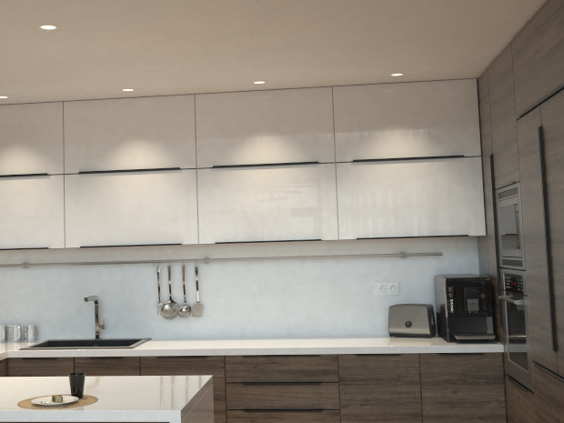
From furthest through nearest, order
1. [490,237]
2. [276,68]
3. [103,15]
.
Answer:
[490,237]
[276,68]
[103,15]

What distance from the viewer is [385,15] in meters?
3.49

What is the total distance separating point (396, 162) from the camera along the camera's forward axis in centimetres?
494

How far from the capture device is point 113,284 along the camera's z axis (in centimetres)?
533

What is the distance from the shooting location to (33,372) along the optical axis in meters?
4.74

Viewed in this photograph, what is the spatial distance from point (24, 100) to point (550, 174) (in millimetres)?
3204

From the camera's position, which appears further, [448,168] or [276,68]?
[448,168]

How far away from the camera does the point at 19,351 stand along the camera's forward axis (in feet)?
15.5

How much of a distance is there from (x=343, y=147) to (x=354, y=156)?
9cm

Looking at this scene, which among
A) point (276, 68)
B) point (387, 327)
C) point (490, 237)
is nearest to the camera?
point (276, 68)

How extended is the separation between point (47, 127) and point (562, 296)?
10.7ft

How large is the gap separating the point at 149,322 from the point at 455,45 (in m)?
2.64

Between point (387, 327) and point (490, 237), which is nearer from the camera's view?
point (490, 237)

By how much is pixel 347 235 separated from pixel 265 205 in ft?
1.73

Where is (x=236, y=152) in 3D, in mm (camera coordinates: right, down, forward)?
(-280, -368, 4999)

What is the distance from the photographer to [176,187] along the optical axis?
501cm

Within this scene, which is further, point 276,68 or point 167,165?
point 167,165

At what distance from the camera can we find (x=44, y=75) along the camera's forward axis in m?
4.34

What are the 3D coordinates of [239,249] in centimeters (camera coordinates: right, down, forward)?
(-28, 25, 529)

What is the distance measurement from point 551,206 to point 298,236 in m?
1.80

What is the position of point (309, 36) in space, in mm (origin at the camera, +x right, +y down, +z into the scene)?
(130, -822, 3791)

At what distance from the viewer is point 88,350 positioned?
15.5 feet

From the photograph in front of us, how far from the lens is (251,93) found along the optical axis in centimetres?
501
